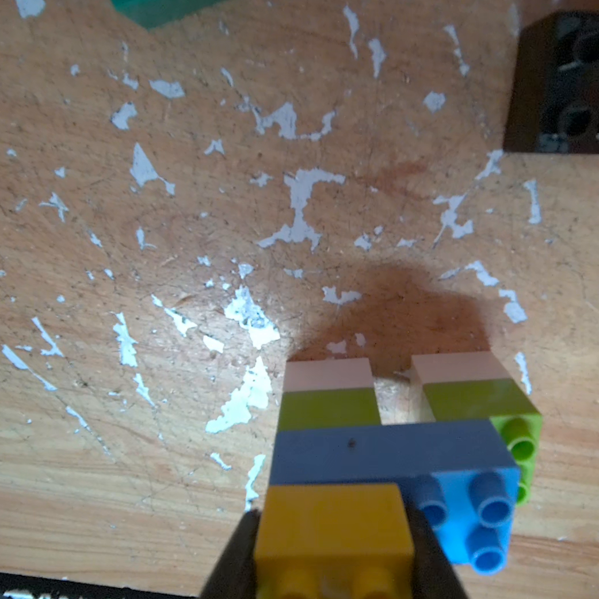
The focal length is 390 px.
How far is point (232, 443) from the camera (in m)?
0.159
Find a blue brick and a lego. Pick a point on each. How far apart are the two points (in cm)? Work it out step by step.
Blue brick: at (451, 466), depth ≈ 9.5 cm
Lego: at (332, 548), depth ≈ 7.3 cm
Offset across the image ≈ 3.0 cm
Depth offset = 9.5 - 7.3 = 2.2 cm
Distance = √(offset across the image² + depth offset²) = √(3.0² + 2.2²) = 3.7 cm
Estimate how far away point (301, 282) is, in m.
0.136
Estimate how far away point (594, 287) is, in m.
0.139
